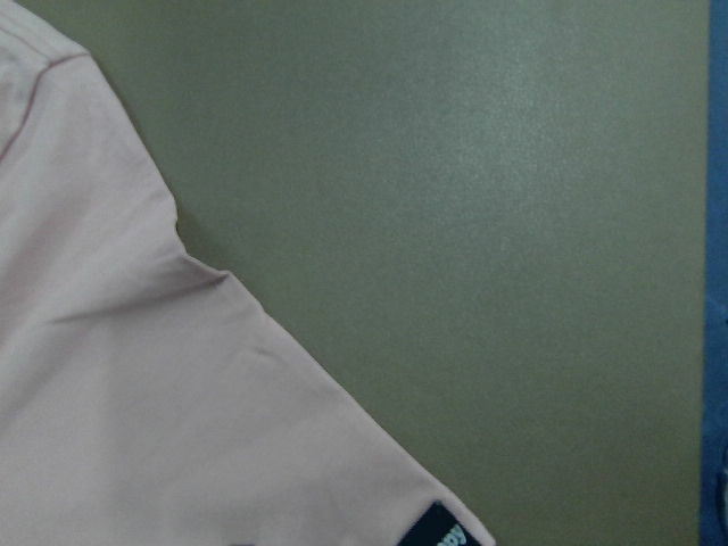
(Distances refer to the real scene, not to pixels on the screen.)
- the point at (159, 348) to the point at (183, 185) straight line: 5.4 cm.
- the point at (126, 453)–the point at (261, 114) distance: 11.7 cm.
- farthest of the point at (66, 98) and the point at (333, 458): The point at (66, 98).
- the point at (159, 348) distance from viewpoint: 16.5 cm.
